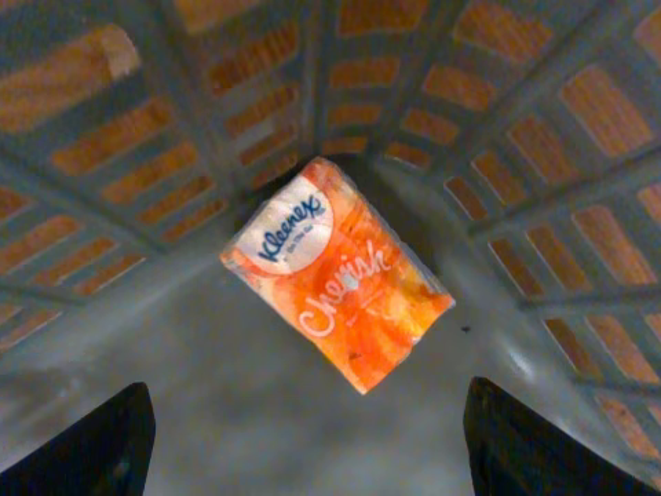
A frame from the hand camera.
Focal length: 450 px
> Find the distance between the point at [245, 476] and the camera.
The depth is 17.5 cm.
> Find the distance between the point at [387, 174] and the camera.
The depth is 18.9 cm.
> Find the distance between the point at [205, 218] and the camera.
The depth is 17.0 cm.
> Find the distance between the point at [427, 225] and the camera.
The depth is 19.0 cm.
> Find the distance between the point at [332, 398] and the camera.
The depth is 18.2 cm.
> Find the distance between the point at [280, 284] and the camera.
The depth is 16.0 cm.
